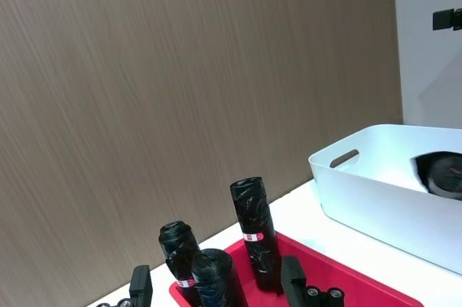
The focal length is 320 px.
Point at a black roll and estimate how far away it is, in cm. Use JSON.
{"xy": [247, 191], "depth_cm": 42.4}
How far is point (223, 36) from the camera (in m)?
0.577
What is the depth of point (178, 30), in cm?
54.1
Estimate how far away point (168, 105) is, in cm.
55.8
